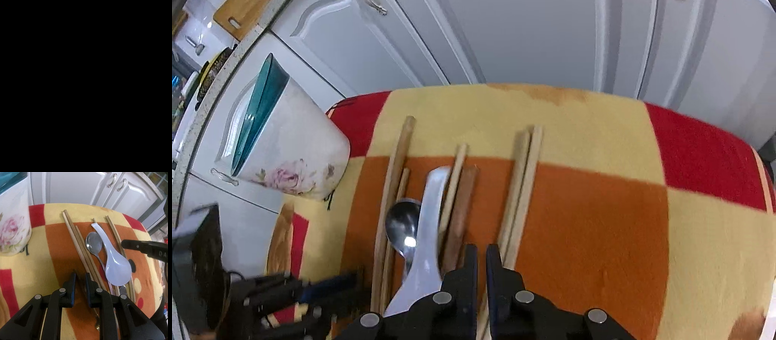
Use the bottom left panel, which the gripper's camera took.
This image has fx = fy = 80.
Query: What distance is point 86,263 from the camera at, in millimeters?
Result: around 136mm
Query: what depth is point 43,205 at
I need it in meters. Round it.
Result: around 0.16m
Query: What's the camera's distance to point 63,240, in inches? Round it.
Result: around 6in
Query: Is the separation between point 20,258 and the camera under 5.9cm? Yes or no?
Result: no
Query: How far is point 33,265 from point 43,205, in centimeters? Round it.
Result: around 16cm
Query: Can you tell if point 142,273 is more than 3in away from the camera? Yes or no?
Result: yes
